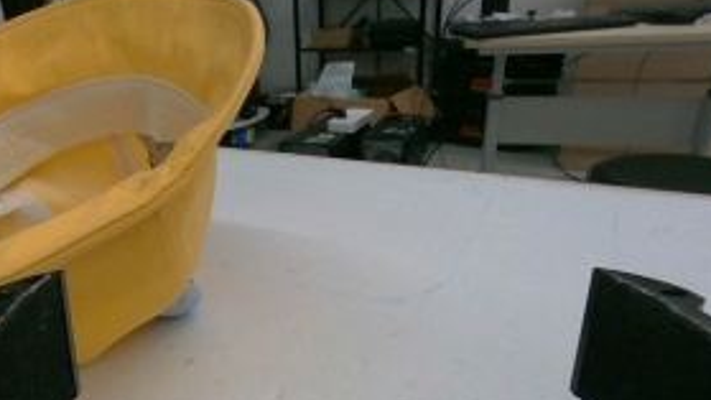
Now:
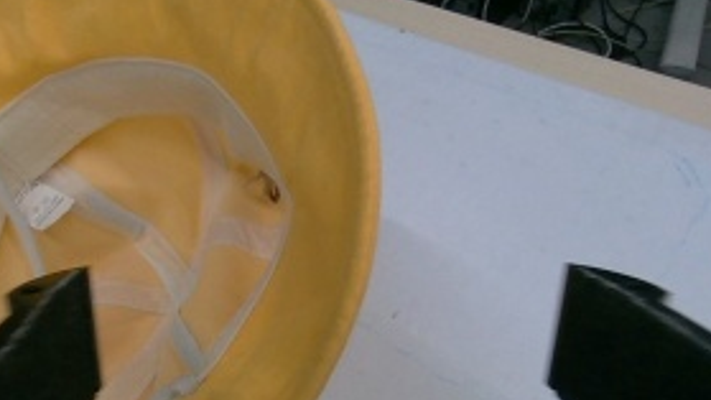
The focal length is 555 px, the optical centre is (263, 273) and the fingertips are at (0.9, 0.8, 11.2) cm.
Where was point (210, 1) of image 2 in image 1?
[142, 25]
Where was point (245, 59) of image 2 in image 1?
[168, 47]
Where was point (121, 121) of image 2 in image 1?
[62, 153]
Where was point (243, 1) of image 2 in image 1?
[166, 15]
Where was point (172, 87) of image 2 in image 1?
[109, 105]
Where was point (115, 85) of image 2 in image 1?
[65, 111]
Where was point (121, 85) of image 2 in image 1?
[68, 112]
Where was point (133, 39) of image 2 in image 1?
[84, 69]
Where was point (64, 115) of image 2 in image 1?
[19, 144]
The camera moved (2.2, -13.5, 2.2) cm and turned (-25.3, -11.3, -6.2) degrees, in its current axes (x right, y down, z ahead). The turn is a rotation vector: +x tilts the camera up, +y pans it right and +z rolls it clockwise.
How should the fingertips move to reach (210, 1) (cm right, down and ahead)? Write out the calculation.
Same point in image 1: (142, 25)
Lens distortion: small
Without the rotation = (142, 25) rotated by (25.3, 11.3, 6.2) degrees = (284, -373)
Shift in y = -373 - 1 = -374 px
Pixels from centre = -373 - 273 = -646 px
Depth = (focal length * move down - pixels from centre * move ahead) / shift = (555 * (-13.5) - (-646) * 2.2) / (-374) = (-7492.5 - (-1421.2)) / (-374) = -6071.3 / (-374) = 16.2 cm
Right of the camera = (x - centre x) * depth / focal length = (210 - 263) * 16.2 / 555 = -1.5 cm
Down from the camera = (y - centre y) * depth / focal length = (1 - 273) * 16.2 / 555 = -7.9 cm
From the fingertips = (right, down, depth) - fingertips = (-1.5, -7.9, 16.2) - (0.9, 0.8, 11.2) = (-2.4, -8.7, 5.0) cm
If I closed now, would that point be between the fingertips? no
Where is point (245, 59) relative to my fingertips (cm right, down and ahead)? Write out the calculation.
Same point in image 1: (168, 47)
Lens distortion: small
Without the rotation = (168, 47) rotated by (25.3, 11.3, 6.2) degrees = (316, -333)
Shift in y = -333 - 59 = -392 px
Pixels from centre = -333 - 273 = -606 px
Depth = (focal length * move down - pixels from centre * move ahead) / shift = (555 * (-13.5) - (-606) * 2.2) / (-392) = (-7492.5 - (-1333.2)) / (-392) = -6159.3 / (-392) = 15.7 cm
Right of the camera = (x - centre x) * depth / focal length = (245 - 263) * 15.7 / 555 = -0.5 cm
Down from the camera = (y - centre y) * depth / focal length = (59 - 273) * 15.7 / 555 = -6.1 cm
From the fingertips = (right, down, depth) - fingertips = (-0.5, -6.1, 15.7) - (0.9, 0.8, 11.2) = (-1.4, -6.9, 4.5) cm
If I closed now, would that point be between the fingertips? no
